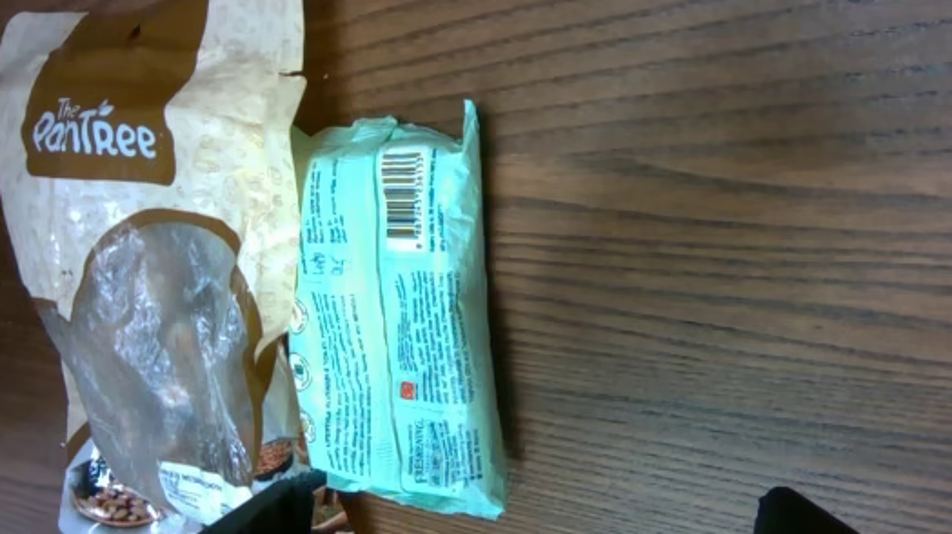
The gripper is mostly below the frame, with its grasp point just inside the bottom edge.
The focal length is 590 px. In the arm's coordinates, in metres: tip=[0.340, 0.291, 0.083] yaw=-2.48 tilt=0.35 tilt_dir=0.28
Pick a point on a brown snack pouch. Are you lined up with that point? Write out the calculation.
Brown snack pouch: at (137, 113)
Where the gripper would land: (646, 333)
Gap right in the image ≈ -0.155 m
Gap up in the image ≈ 0.061 m
Image right, in the arm's axes = (cos(yaw), sin(yaw)) = (cos(-2.48), sin(-2.48)) = (-0.789, -0.614)
Image up, in the arm's axes = (-sin(yaw), cos(yaw)) = (0.614, -0.789)
Move = gap right * image right + gap up * image up = -0.155 * (-0.789, -0.614) + 0.061 * (0.614, -0.789) = (0.160, 0.047) m
Goal = tip + move = (0.340, 0.291) + (0.160, 0.047) = (0.500, 0.338) m
Distance to move = sqrt(0.160^2 + 0.047^2) = 0.167 m
Lined up (within 0.02 m)? 0.167 >= 0.02, so no
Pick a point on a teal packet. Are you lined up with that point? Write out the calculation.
Teal packet: at (391, 322)
Where the gripper would land: (646, 333)
Gap right in the image ≈ -0.074 m
Gap up in the image ≈ 0.002 m
Image right, in the arm's axes = (cos(yaw), sin(yaw)) = (cos(-2.48), sin(-2.48)) = (-0.789, -0.614)
Image up, in the arm's axes = (-sin(yaw), cos(yaw)) = (0.614, -0.789)
Move = gap right * image right + gap up * image up = -0.074 * (-0.789, -0.614) + 0.002 * (0.614, -0.789) = (0.060, 0.044) m
Goal = tip + move = (0.340, 0.291) + (0.060, 0.044) = (0.400, 0.335) m
Distance to move = sqrt(0.060^2 + 0.044^2) = 0.074 m
Lined up (within 0.02 m)? 0.074 >= 0.02, so no
